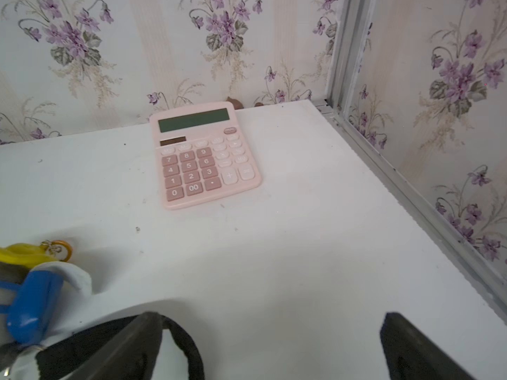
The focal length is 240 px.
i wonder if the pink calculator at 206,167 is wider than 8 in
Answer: no
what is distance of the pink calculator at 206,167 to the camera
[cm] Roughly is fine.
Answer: 29
